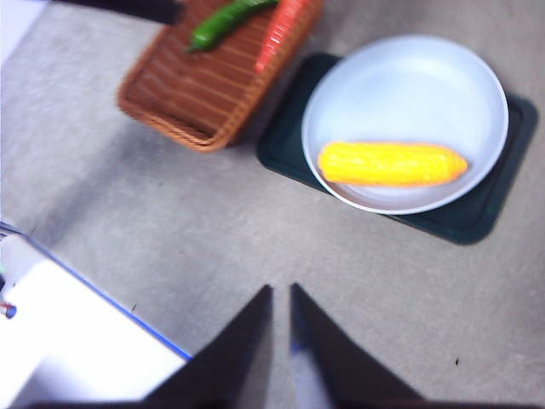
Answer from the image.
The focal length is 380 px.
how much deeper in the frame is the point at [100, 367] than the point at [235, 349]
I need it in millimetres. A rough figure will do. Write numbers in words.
Three hundred fifty-five millimetres
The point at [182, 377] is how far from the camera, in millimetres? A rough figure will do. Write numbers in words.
Seventy-one millimetres
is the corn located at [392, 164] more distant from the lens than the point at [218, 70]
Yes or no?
No
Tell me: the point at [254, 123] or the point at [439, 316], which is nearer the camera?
The point at [439, 316]
